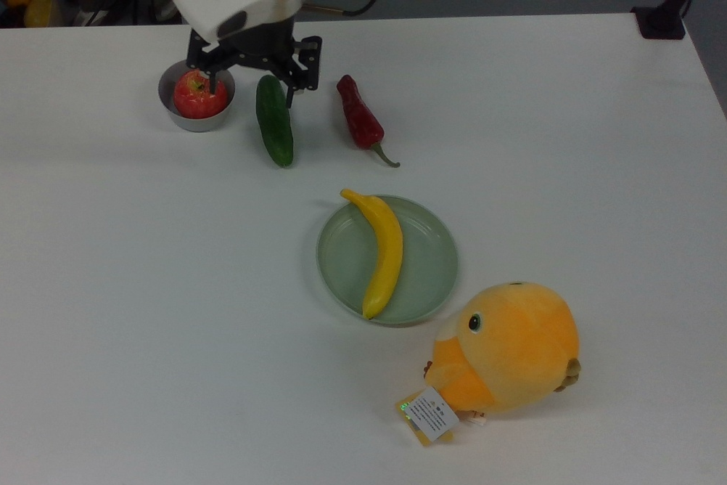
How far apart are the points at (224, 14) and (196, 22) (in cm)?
2.7
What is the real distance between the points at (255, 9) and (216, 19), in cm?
3.8
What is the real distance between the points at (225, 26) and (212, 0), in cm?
2.5
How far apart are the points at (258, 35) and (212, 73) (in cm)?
11.6
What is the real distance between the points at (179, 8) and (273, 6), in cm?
8.6
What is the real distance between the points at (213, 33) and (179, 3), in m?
0.042
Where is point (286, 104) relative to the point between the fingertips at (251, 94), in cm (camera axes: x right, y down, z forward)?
4.3, 1.5, -1.0
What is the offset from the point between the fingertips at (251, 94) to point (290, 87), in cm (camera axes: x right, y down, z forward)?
4.6, 0.3, -4.3
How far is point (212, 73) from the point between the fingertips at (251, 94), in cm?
6.4
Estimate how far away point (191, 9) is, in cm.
58.5
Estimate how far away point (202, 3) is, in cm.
58.3
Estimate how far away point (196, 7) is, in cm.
58.3
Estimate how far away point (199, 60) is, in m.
0.726
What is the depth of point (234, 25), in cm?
59.8
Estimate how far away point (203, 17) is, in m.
0.581
